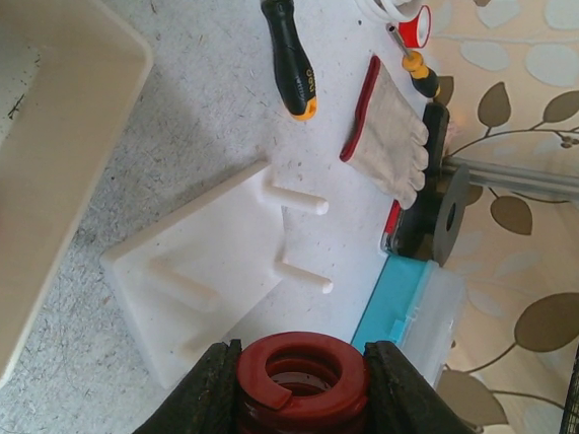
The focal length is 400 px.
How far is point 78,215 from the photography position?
0.505 ft

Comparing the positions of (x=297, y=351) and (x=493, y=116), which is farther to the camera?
(x=493, y=116)

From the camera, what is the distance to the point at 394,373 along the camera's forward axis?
7.1cm

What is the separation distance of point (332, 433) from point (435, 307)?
607 mm

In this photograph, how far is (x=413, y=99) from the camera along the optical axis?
60.8cm

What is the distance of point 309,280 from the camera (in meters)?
0.35

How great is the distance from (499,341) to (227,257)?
59.9 centimetres

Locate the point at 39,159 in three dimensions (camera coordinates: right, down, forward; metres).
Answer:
(-0.107, -0.025, 0.173)

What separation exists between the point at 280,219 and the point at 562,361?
23.04 inches

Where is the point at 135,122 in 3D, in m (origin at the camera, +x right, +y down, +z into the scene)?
(-0.094, -0.058, 0.244)

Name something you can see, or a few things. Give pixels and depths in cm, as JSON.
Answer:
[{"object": "glove", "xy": [385, 140], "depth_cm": 51.5}, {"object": "screwdriver", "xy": [289, 49], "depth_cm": 31.3}, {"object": "large red spring", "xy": [300, 368], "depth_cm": 9.6}]

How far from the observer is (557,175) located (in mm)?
747

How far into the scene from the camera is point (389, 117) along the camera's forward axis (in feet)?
1.70

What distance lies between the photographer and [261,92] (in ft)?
1.08

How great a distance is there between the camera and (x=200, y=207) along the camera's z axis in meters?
0.28

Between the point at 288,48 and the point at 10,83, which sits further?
the point at 288,48

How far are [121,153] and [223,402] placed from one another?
0.671ft

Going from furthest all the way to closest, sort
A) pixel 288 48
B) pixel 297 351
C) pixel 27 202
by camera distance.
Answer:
pixel 288 48
pixel 27 202
pixel 297 351
